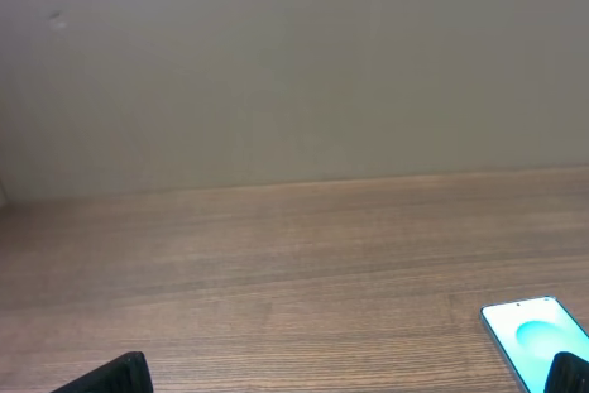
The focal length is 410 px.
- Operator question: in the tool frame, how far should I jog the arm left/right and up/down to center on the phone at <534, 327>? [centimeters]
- 14.5 cm to the right, then 14.2 cm down
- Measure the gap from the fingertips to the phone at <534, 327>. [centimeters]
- approx. 27.6 cm
